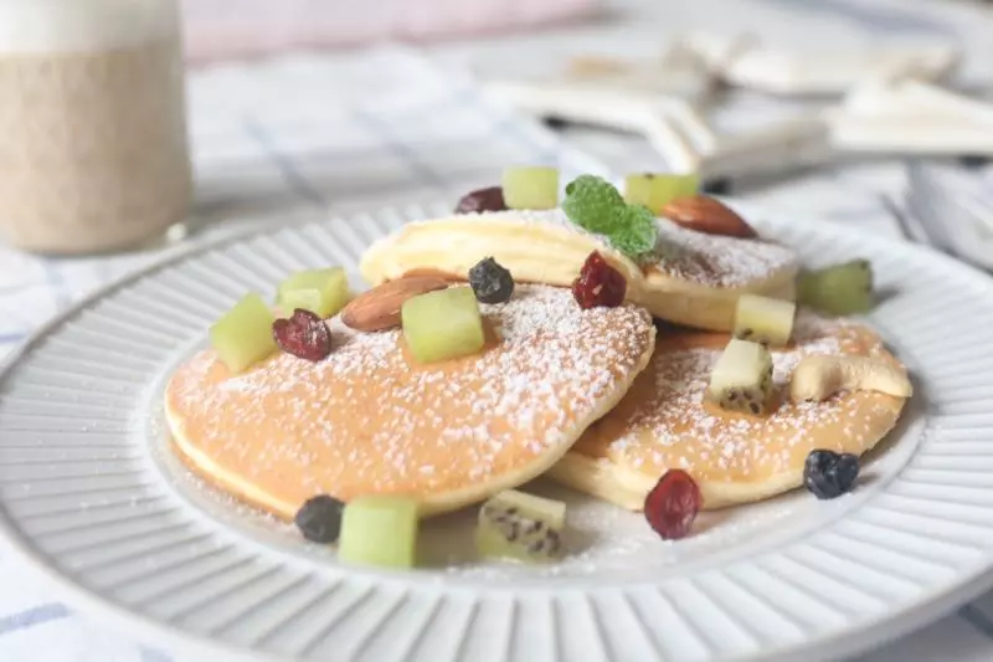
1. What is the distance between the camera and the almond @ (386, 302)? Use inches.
14.5 inches.
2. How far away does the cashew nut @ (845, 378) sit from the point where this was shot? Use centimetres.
36.1 centimetres.
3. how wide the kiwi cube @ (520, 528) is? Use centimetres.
1.6 centimetres.
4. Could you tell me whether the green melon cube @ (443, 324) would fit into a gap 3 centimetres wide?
Yes.
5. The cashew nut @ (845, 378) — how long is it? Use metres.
0.025 metres.
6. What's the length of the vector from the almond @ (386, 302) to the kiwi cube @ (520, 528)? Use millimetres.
72 millimetres.
